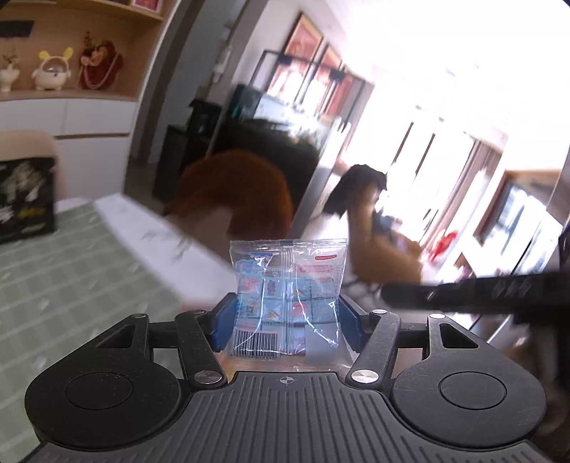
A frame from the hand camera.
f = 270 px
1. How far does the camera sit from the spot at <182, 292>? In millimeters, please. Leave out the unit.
432
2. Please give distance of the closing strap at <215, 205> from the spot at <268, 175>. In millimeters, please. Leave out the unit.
Not in the image.
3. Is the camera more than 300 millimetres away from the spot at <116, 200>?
Yep.
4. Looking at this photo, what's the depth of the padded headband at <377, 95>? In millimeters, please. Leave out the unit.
Not in the image.
